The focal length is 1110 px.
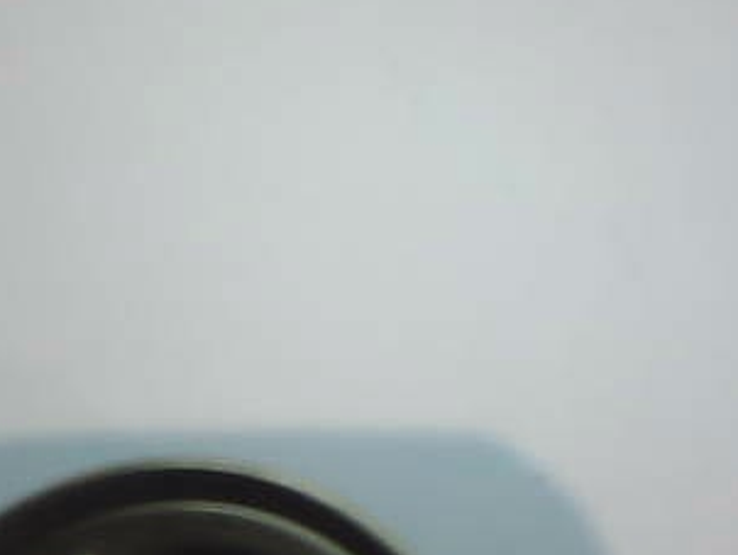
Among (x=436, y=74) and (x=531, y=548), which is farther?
(x=436, y=74)

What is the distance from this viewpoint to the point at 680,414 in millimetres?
130

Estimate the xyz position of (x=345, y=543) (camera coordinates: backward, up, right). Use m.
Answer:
(-0.093, -0.022, -0.002)

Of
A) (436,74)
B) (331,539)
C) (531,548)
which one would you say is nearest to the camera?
(331,539)

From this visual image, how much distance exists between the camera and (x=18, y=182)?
13.9 centimetres

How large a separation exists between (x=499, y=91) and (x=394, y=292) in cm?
3.1

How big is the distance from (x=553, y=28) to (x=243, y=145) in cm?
4.3

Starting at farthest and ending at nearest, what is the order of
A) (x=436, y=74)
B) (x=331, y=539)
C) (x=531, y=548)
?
(x=436, y=74)
(x=531, y=548)
(x=331, y=539)

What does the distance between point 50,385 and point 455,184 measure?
2.18 inches

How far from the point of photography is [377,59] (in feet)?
0.479

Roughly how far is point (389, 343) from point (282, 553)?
45mm

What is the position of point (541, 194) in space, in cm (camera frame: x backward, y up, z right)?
(-14.0, 1.0, 2.1)

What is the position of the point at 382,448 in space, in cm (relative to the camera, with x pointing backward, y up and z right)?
(-12.8, -2.0, 0.2)

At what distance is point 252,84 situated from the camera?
5.69 inches

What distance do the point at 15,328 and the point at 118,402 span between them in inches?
0.63

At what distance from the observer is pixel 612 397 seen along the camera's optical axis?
0.428ft

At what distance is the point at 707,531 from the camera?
4.93 inches

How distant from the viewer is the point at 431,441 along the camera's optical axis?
0.128 m

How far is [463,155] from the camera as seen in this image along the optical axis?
0.141 meters

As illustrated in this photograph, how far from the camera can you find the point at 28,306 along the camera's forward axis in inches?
5.23

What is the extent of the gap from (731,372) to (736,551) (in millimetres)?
20

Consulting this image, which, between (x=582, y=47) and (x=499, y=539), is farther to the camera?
(x=582, y=47)

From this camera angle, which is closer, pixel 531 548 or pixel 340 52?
pixel 531 548
